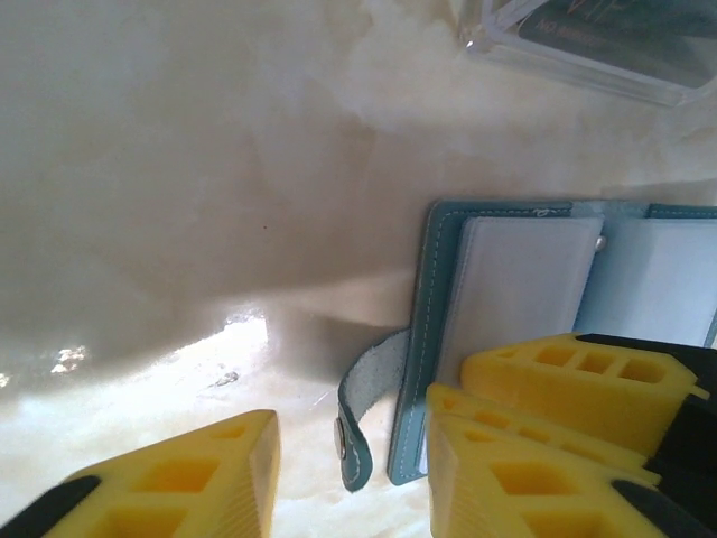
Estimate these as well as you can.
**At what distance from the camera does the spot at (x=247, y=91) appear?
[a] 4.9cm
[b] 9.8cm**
b

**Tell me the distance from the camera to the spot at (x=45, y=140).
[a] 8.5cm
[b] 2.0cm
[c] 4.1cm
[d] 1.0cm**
a

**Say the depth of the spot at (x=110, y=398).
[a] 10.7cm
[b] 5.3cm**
a

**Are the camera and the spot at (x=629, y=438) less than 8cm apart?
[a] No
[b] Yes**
a

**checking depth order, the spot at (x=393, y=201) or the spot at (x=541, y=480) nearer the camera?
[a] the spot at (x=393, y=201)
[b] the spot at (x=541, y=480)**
b

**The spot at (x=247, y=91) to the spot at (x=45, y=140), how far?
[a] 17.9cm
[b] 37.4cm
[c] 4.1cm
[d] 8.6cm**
c

